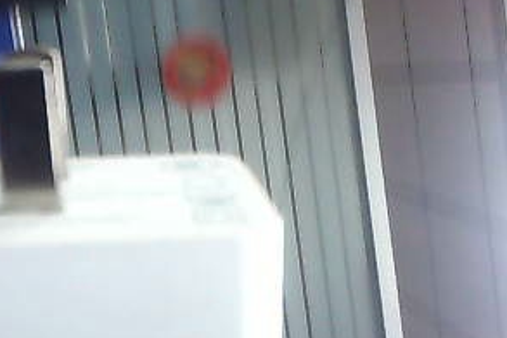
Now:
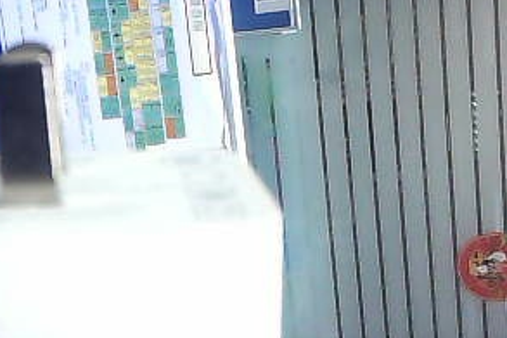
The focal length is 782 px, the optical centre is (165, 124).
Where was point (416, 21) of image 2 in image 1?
[147, 142]
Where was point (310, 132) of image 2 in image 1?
hidden
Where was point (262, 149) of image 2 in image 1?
hidden
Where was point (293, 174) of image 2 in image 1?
hidden
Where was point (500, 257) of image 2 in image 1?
out of view
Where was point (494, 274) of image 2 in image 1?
out of view
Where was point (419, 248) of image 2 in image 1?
out of view
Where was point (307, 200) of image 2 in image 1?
hidden
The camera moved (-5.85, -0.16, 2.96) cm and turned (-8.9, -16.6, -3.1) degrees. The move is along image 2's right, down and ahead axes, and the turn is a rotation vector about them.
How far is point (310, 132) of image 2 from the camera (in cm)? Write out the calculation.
In image 1: hidden, so can't triangulate
Depth: about 166.5 cm
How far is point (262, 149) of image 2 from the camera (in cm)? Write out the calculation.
In image 1: hidden, so can't triangulate
Depth: about 169.0 cm
